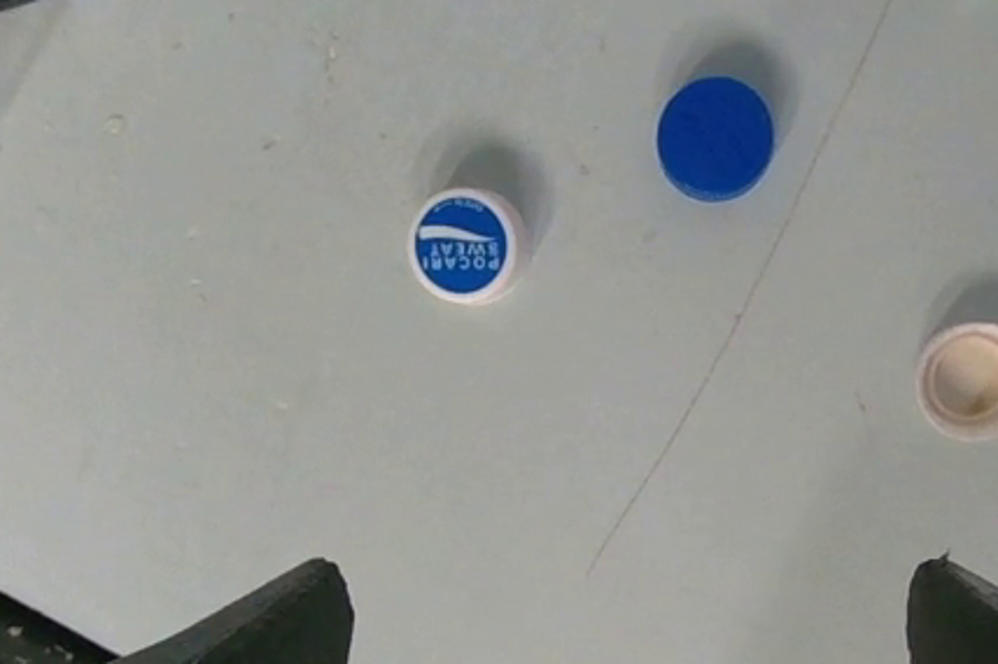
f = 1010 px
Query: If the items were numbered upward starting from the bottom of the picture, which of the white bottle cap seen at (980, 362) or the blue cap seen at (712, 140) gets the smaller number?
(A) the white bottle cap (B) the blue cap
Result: (A) the white bottle cap
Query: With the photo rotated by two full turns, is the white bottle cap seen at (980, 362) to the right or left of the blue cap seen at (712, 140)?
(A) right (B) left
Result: (A) right
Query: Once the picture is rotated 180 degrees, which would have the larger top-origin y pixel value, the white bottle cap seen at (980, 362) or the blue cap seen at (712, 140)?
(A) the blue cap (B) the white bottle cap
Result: (A) the blue cap
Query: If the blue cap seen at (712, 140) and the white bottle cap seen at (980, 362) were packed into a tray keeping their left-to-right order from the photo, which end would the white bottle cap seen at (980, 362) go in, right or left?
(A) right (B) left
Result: (A) right
